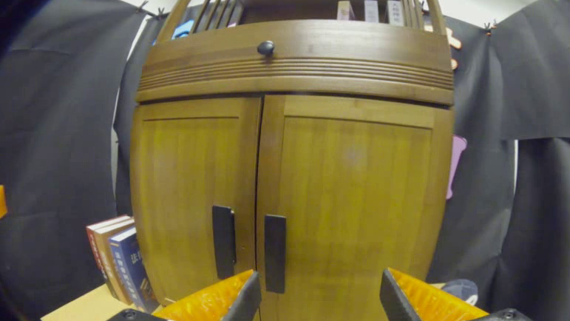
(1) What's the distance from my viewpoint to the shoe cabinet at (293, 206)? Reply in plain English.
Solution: It's roughly 34 cm from the lens.
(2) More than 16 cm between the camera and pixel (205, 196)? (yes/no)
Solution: yes
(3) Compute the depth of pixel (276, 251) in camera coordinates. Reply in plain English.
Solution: Estimated at 33 cm.
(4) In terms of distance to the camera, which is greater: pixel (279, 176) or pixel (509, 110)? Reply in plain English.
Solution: Pixel (509, 110), it's more distant.
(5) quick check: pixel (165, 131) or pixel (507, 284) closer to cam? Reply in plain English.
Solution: It looks like pixel (165, 131) is nearer.
